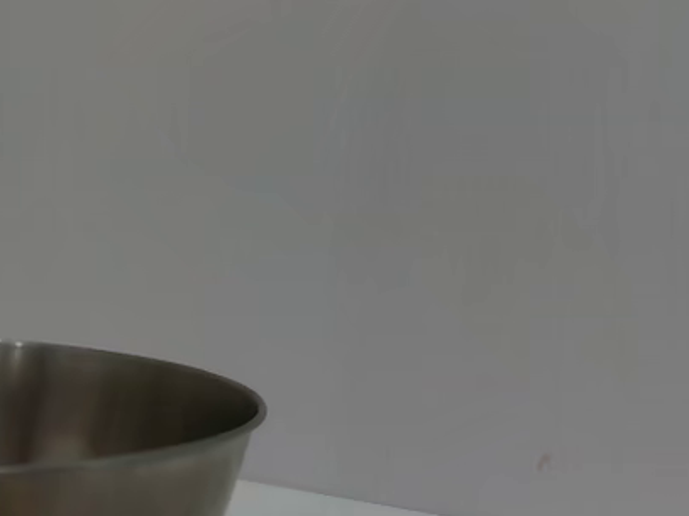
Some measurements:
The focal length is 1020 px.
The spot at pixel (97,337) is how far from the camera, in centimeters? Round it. 60cm
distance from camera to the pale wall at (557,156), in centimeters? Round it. 51cm
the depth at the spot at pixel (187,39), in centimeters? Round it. 56cm
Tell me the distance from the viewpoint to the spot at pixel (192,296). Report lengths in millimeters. 579mm
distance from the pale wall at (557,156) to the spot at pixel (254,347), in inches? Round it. 8in
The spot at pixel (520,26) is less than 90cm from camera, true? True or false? true
